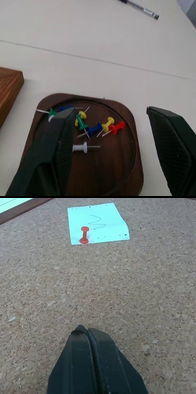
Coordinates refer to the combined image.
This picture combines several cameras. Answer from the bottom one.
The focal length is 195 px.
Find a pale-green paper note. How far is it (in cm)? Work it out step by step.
Pixel: (98, 224)
Endpoints: (68, 227), (124, 221)
Size in pixels = sqrt((124 - 68)^2 + (227 - 221)^2) = 56 px
Actual size: about 5.4 cm
Distance = focal length * actual size / size in pixels = 195 * 5.4 / 56 = 18.8 cm
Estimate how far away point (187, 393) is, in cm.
8.5
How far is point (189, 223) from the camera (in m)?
0.17
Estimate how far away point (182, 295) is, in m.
0.12
